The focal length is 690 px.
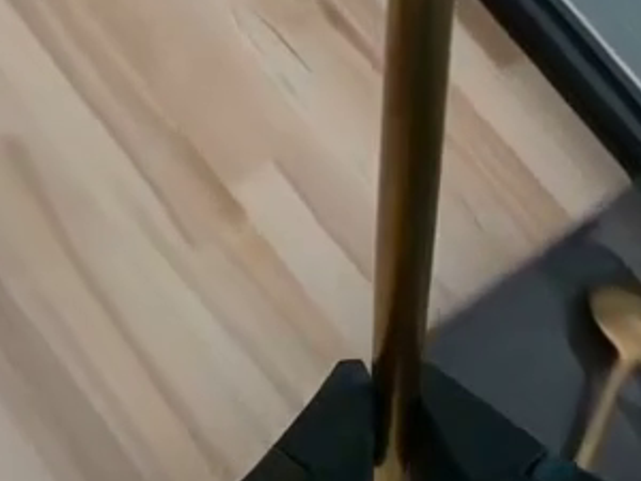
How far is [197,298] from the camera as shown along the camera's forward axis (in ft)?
0.90

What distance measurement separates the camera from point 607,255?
302mm

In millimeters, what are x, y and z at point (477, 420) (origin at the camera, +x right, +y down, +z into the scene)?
(19, 22, 83)

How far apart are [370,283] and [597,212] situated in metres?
0.11

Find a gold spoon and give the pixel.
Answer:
[407,135]

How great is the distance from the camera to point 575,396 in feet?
0.93

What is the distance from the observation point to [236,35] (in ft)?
1.02

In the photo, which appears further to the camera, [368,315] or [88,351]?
[368,315]

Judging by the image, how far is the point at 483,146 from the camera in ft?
1.03

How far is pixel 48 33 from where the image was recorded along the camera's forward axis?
300 millimetres

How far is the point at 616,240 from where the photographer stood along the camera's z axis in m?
0.30

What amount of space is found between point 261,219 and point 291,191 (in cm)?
1.8

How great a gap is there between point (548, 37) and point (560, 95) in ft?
0.09

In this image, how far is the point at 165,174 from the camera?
0.29 metres

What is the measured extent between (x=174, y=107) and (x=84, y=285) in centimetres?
8.4

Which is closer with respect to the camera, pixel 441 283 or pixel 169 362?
pixel 169 362

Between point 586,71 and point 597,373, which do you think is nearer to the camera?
point 597,373

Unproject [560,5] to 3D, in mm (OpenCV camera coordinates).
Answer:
(111, -108, 321)
